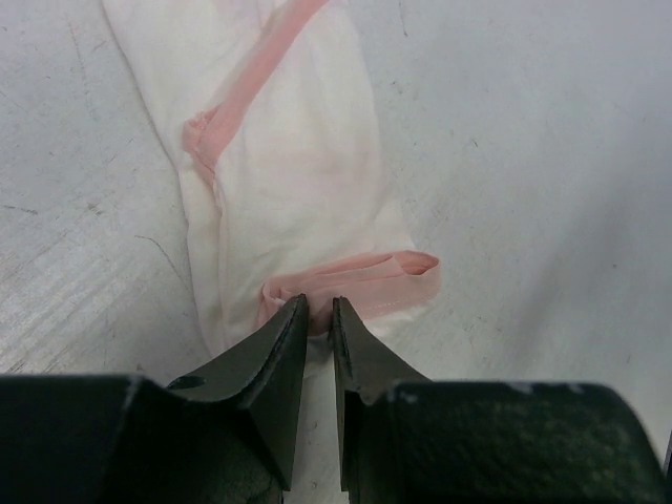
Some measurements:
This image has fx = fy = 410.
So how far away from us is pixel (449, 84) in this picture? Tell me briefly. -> 22.3 cm or so.
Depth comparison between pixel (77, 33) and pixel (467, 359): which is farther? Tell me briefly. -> pixel (467, 359)
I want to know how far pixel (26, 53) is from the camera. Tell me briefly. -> 13.2 cm or so.
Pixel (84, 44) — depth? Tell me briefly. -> 14.0 cm or so.
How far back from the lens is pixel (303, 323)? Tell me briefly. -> Maybe 13.9 cm.
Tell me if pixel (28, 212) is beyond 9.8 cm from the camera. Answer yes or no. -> yes
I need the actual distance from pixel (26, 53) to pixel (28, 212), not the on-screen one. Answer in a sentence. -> It comes to 5.3 cm.
